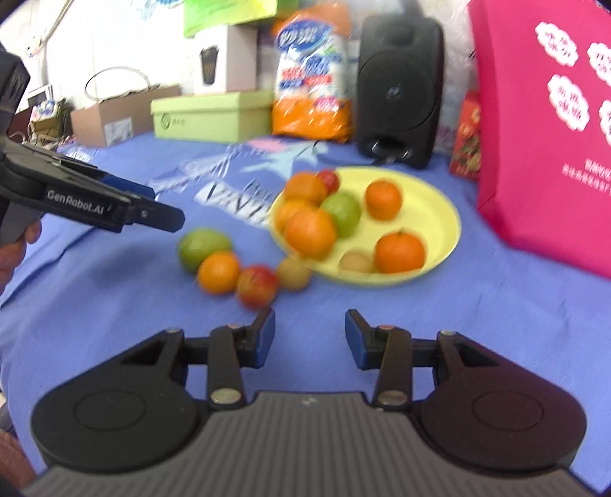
> In standard image coordinates, is the x value of the green fruit located at (x=202, y=247) less than half the image width?
yes
> To tow the green fruit located at (x=202, y=247) toward the nearer side edge of the picture, do you pull it right?
no
> Suppose the lens faces south horizontally: is the yellow plate located at (x=439, y=244) more to the east or west of the image centre?
west
